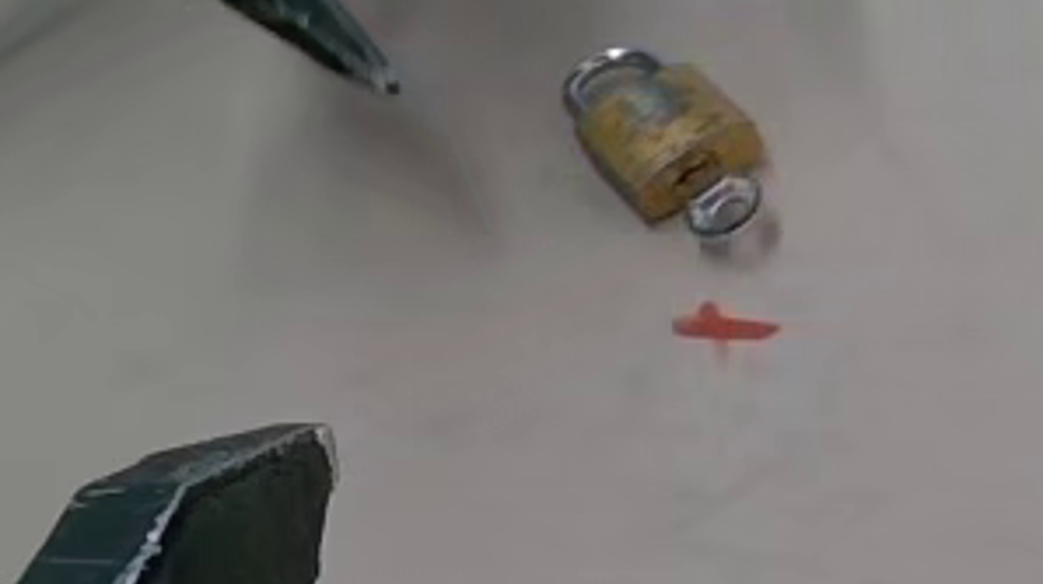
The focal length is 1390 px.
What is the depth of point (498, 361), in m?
0.210
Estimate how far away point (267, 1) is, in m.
0.230
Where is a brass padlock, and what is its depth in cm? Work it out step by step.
Location: (666, 138)
Edge pixels: (594, 158), (716, 89)
Size in the image = √((716 − 594)² + (158 − 89)²) = 140 px
True size ≈ 2.3 cm
Distance = focal length × true size / size in the image = 1390 × 2.3 / 140 = 22.8 cm
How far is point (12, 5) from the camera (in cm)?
31.0
